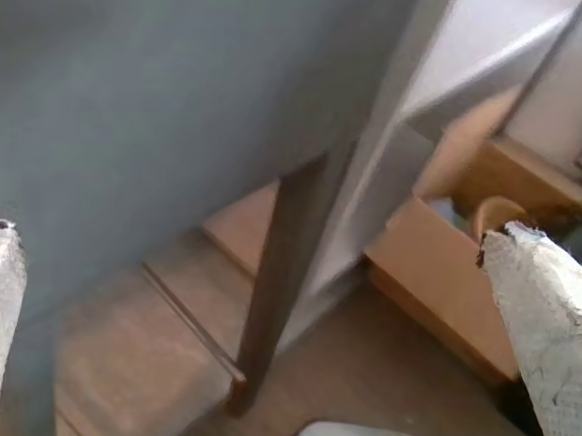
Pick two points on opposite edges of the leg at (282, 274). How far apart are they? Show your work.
True span ≈ 5.4 cm
Opposite edges: (259, 266), (304, 283)
Span in pixels = √((304 - 259)² + (283 - 266)²) = 48 px
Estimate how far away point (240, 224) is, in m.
1.042
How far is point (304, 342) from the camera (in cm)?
104.8
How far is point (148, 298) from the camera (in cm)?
105.8
